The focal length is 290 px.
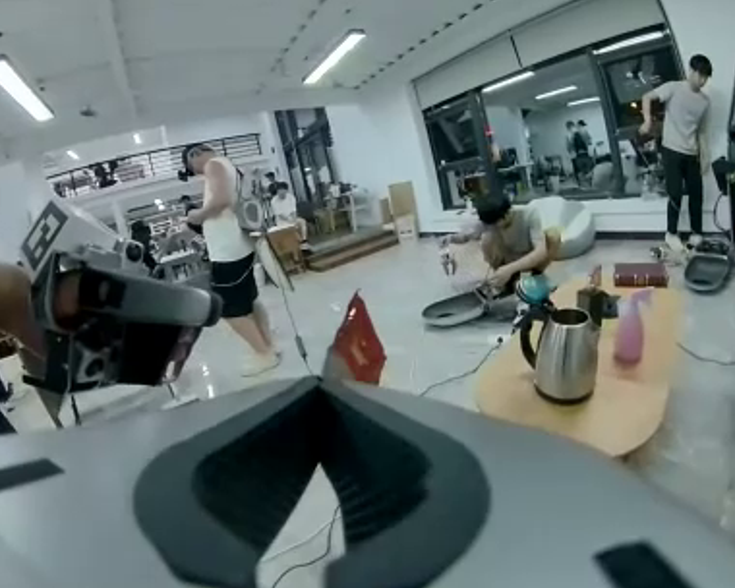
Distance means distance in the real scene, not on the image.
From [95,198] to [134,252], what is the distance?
666.9 cm

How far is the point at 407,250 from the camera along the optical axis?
14.352 feet

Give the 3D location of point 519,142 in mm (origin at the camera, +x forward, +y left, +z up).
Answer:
(3577, -2206, 2040)

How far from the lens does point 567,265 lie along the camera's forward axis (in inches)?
97.70

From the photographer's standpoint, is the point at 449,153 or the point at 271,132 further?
the point at 271,132

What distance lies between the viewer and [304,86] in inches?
143.88

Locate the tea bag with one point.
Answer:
[354,339]

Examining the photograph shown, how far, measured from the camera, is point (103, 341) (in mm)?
177

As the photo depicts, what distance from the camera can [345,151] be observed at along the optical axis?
5.242m

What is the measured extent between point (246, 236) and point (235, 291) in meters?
0.344

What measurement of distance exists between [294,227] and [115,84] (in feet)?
9.731

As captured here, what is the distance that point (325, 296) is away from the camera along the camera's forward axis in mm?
3165

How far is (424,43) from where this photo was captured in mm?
3186

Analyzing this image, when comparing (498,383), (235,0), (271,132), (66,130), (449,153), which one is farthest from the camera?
(271,132)

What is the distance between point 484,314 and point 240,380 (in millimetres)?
1755

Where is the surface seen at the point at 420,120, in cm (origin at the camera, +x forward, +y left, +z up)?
(410.4, -91.0, 269.6)

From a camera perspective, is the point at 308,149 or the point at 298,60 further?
the point at 308,149

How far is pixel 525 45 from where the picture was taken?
8.297ft
